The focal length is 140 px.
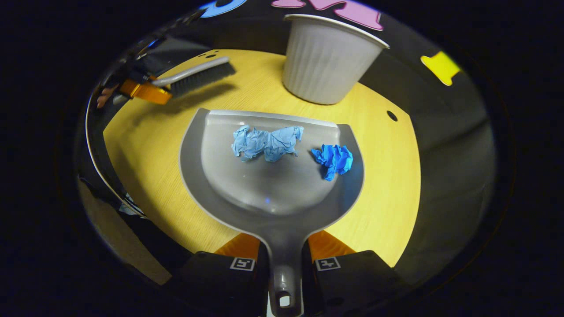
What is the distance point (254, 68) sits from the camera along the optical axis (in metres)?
0.32

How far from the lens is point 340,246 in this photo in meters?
0.08

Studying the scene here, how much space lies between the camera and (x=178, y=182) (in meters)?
0.17

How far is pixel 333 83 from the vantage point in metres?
0.21

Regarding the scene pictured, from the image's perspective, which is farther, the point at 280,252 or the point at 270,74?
the point at 270,74

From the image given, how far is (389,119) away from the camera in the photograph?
0.30m

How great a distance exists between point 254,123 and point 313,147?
0.306 ft

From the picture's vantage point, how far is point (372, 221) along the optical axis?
7.31 inches

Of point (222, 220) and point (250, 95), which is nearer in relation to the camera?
point (222, 220)

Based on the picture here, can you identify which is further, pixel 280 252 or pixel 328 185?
pixel 328 185

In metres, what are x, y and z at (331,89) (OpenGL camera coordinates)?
(0.095, 0.161, -0.231)

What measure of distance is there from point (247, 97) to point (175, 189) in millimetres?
238

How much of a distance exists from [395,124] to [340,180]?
1.033 ft

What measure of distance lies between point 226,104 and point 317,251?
0.29m

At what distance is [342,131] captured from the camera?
0.20 m

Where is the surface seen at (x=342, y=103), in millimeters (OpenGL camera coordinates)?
(143, 160, -292)

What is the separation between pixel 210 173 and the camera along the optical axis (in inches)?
6.22

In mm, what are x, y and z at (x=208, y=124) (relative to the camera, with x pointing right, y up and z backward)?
(-108, 62, -177)

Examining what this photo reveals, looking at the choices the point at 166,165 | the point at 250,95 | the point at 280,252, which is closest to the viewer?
the point at 280,252

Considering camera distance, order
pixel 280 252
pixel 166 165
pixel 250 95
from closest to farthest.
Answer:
pixel 280 252 < pixel 166 165 < pixel 250 95

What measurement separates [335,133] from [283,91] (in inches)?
6.65

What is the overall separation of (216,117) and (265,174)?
0.12 m

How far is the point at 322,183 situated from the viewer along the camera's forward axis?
179 millimetres
